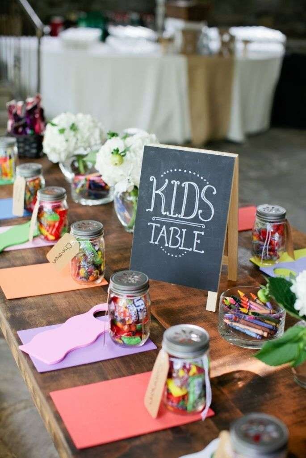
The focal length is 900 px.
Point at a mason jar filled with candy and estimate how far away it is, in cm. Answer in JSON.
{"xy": [187, 369], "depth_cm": 129.6}
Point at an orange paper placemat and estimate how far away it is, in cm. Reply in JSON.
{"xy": [112, 411], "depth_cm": 132.4}
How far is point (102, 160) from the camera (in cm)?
192.4
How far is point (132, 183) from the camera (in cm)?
188.8
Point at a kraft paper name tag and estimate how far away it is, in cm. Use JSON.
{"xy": [157, 384], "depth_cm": 130.2}
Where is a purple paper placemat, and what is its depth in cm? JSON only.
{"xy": [84, 352], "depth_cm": 148.4}
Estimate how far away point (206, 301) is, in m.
1.661
